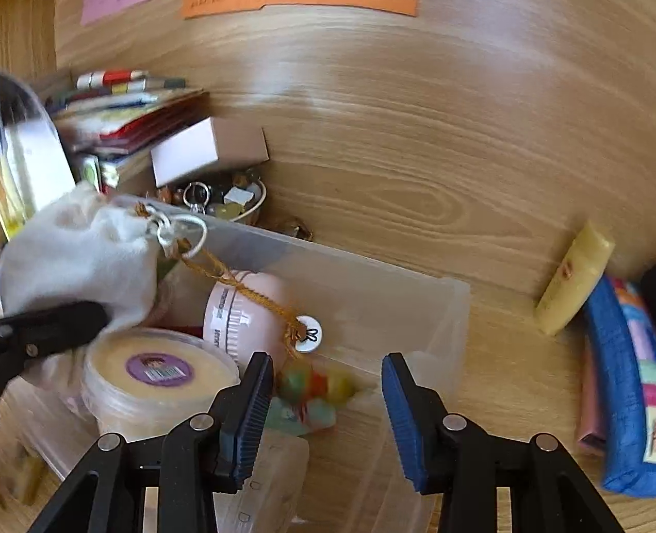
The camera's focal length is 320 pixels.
Give me the direct distance from the round tub @ (159, 380) to the pink round gadget @ (248, 313). Report lengths in metres.
Answer: 0.055 m
Would you say the yellow tube @ (575, 280) sits under 0.39 m away from the camera? (Y/N)
Answer: Y
What's the distance from my viewpoint to the round tub @ (159, 380)? Report lengths in metres.
Answer: 0.100 m
Do you think the pink round gadget @ (248, 313) or the surface at (509, 447) is closer to the camera?
Answer: The surface at (509, 447)
From where the camera sits, does the surface at (192, 348) lie nearer than the surface at (414, 70)? (Y/N)
Answer: Y
Say the depth of the surface at (228, 28). Report lengths in metres.
Answer: 0.207 m
which one closer to camera, the surface at (541, 395) or the surface at (56, 331)?
Answer: The surface at (56, 331)
Distance of the surface at (334, 22) from the lens? Report lengths in metres.
Answer: 0.187 m
